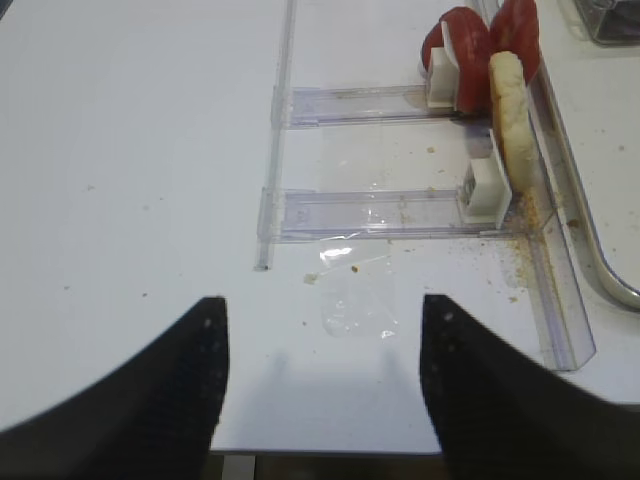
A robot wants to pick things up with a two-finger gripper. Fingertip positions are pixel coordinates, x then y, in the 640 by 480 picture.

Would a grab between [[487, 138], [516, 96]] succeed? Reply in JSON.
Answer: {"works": false, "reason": "too_narrow"}

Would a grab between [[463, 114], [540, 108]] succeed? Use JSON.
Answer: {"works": true}

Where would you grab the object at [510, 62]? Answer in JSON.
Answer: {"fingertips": [[468, 128], [538, 122]]}

